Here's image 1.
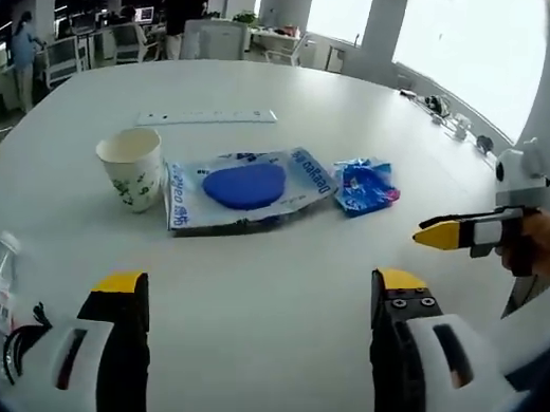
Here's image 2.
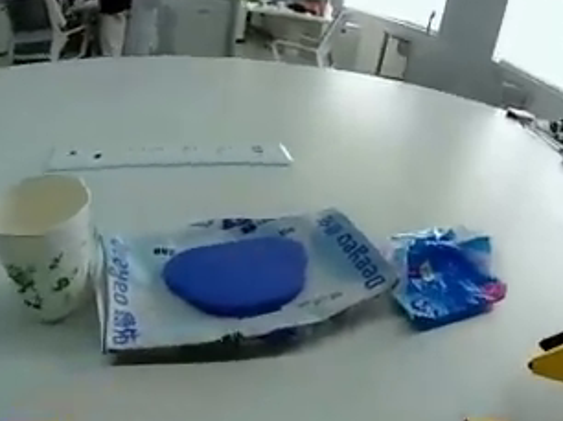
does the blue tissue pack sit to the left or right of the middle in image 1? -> right
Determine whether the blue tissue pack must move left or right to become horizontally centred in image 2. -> left
